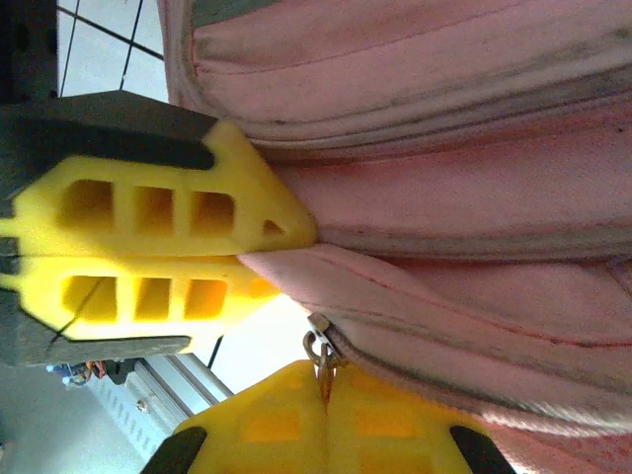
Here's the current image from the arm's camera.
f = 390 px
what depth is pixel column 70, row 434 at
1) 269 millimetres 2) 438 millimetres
2
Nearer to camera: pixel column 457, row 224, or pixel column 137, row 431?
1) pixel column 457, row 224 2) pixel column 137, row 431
1
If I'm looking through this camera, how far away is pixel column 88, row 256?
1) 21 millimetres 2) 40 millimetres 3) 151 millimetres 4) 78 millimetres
4
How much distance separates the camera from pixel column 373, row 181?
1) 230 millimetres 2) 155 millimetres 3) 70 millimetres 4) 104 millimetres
4
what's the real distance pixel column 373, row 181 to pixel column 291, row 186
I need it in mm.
24 millimetres
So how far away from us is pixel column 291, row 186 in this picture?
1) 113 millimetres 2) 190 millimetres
1
